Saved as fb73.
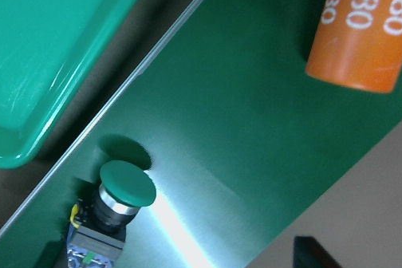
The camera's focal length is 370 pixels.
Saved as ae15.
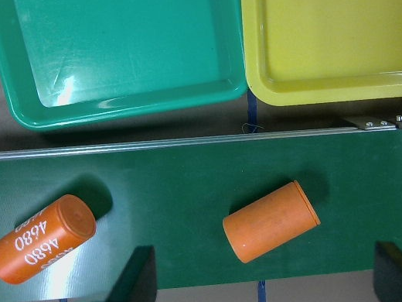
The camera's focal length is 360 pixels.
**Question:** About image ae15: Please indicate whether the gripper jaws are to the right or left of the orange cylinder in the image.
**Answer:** Right.

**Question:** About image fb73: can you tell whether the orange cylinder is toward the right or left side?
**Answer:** Right.

